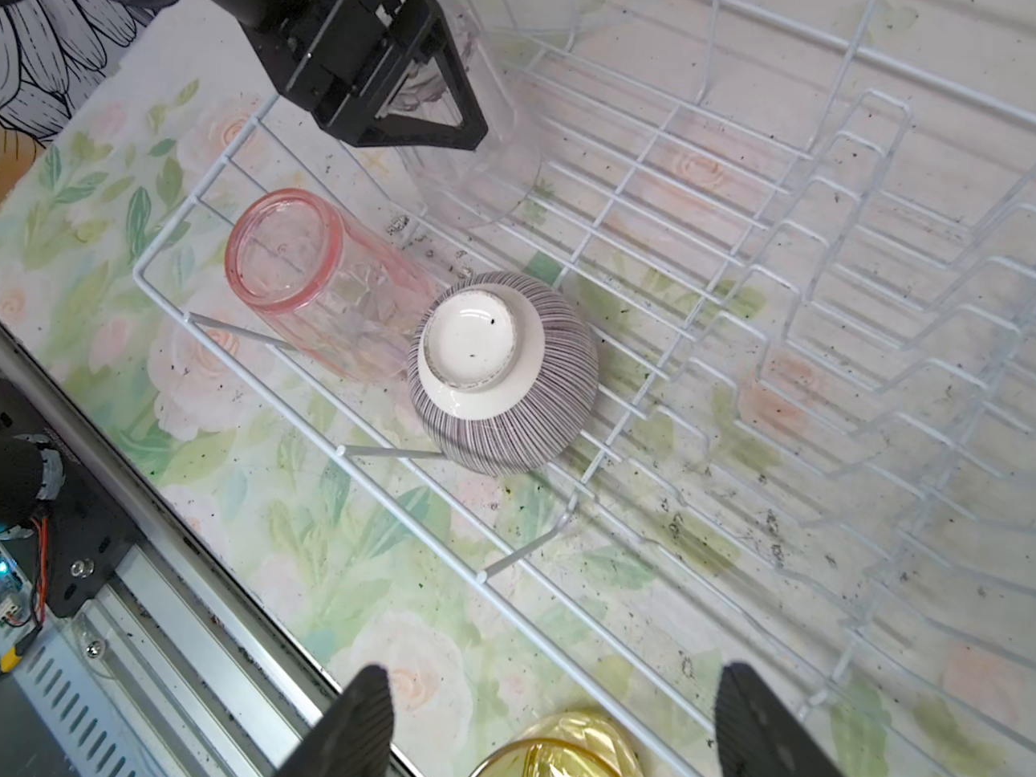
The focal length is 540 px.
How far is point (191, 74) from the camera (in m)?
0.484
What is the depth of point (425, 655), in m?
0.315
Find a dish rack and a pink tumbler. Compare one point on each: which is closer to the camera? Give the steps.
Dish rack: at (924, 295), depth ≈ 31.1 cm
Pink tumbler: at (331, 286), depth ≈ 26.4 cm
Comparison: 26.4 < 31.1
Answer: pink tumbler
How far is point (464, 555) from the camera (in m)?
0.326
